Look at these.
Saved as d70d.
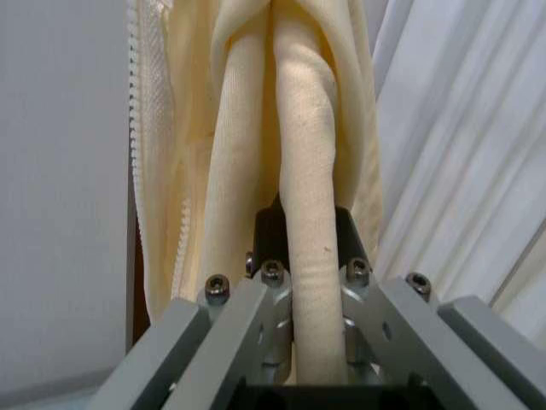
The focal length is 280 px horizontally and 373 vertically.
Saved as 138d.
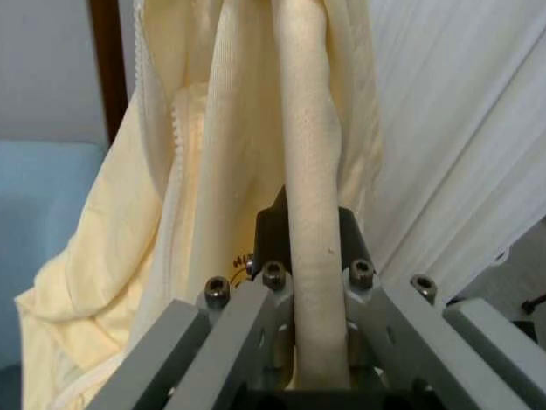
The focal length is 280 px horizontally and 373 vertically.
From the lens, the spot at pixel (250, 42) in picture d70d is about 0.113 m away.
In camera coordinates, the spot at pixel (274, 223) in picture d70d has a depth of 0.112 m.
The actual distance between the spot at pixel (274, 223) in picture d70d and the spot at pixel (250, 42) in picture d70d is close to 0.056 m.
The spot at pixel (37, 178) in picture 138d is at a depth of 0.518 m.
